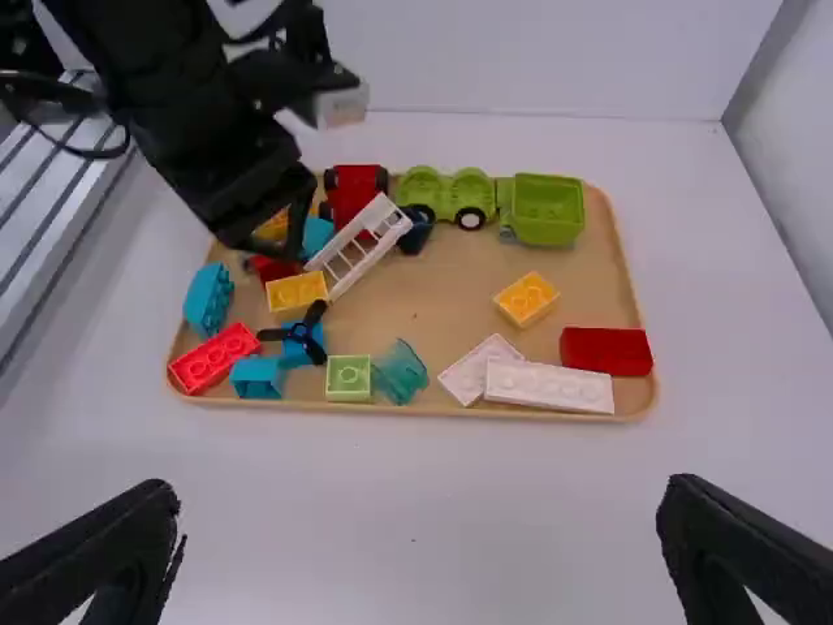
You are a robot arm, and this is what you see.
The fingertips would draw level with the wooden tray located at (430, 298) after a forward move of 34 centimetres.
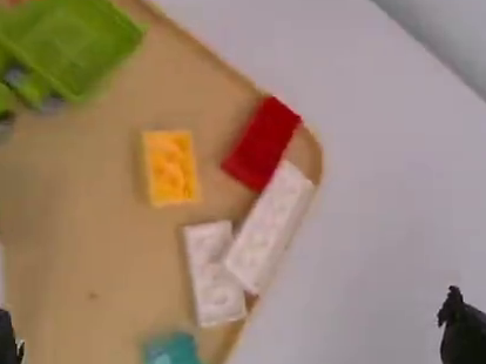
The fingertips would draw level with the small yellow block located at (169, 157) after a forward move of 21 centimetres.
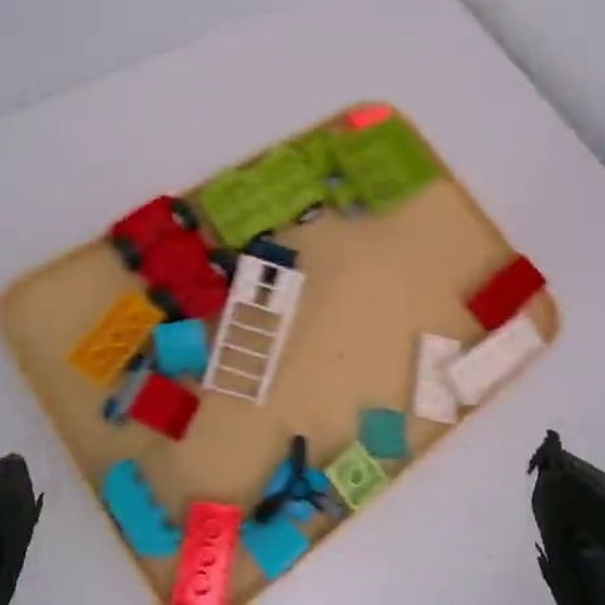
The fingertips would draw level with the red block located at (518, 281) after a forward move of 31 centimetres.
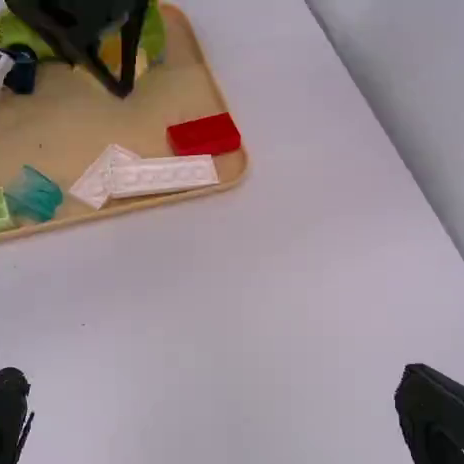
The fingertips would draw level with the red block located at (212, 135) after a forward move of 31 centimetres.
